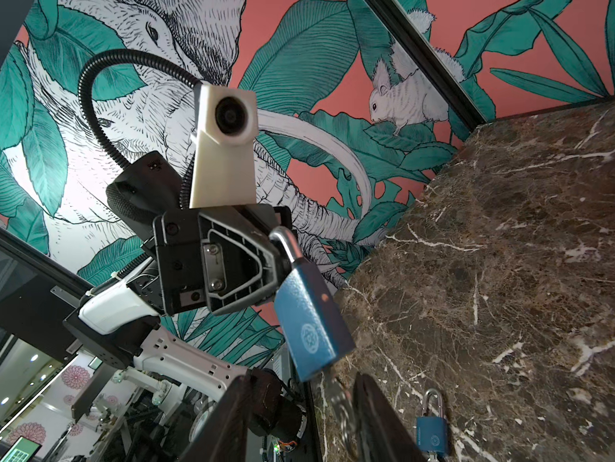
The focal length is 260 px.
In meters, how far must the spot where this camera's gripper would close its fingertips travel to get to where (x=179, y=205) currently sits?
0.20

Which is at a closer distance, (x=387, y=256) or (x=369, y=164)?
(x=387, y=256)

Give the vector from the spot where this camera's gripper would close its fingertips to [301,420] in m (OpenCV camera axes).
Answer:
(-0.008, 0.293, 0.401)

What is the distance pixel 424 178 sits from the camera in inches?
29.80

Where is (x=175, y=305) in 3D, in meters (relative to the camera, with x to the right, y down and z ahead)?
(-0.091, 0.048, 0.173)

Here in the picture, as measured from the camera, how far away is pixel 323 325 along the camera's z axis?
0.09m

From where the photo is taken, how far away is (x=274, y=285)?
0.388ft

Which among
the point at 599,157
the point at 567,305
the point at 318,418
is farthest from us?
the point at 318,418

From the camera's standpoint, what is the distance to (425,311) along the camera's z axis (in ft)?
1.48

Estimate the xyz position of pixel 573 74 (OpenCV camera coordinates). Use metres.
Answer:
(0.462, -0.254, 0.475)

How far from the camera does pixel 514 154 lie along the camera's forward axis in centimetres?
51.8

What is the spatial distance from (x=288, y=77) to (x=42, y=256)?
78.4 centimetres

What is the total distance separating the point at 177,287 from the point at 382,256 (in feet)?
1.86

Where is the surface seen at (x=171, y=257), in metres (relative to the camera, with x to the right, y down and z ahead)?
(-0.088, 0.017, 0.165)

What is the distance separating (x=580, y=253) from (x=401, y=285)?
0.877 feet

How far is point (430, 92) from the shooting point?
2.335ft

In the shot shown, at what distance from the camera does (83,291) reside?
0.69 metres

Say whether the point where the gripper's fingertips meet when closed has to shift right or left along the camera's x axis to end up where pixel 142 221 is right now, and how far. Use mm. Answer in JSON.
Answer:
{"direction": "left", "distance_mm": 142}

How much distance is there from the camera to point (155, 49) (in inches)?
23.58

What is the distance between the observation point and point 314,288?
0.10 metres

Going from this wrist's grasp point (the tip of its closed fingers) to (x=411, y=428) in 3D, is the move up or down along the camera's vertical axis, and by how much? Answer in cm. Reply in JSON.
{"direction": "down", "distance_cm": 19.6}

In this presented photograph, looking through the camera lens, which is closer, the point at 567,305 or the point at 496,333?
the point at 567,305

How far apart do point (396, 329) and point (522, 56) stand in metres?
0.54

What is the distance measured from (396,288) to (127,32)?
797mm

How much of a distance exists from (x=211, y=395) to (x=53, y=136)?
0.68 m

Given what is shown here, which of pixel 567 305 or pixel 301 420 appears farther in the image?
pixel 301 420

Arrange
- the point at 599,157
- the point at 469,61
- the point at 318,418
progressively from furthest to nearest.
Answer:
1. the point at 469,61
2. the point at 318,418
3. the point at 599,157
